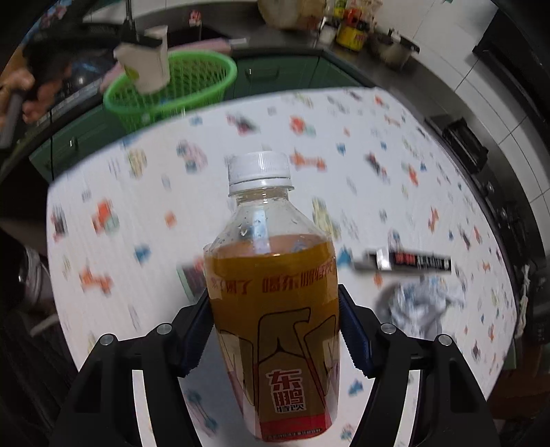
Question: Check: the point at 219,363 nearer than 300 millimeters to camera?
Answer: yes

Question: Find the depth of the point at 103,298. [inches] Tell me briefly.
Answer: Along the camera's viewing axis, the point at 103,298 is 5.9 inches out.

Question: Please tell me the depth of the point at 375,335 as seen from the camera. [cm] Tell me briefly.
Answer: Measured from the camera, the point at 375,335 is 7.1 centimeters away.

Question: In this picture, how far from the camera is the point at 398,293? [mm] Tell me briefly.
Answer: From the lens, the point at 398,293 is about 174 millimeters away.

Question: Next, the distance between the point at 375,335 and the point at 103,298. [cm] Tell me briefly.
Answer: The straight-line distance between the point at 375,335 and the point at 103,298 is 22.4 centimeters.

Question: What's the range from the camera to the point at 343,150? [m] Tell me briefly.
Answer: The camera sees the point at 343,150 at a depth of 0.278 meters.

